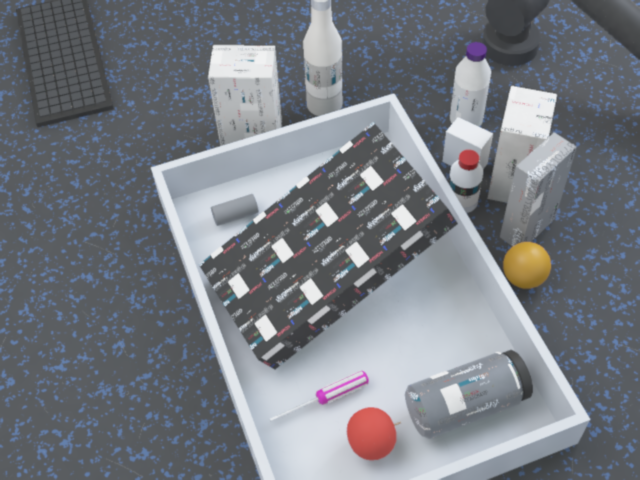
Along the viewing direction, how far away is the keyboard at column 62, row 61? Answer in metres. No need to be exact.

1.6

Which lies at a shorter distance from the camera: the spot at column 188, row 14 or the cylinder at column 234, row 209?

cylinder at column 234, row 209

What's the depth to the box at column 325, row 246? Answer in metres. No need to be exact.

1.2

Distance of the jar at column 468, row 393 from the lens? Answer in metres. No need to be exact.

1.2

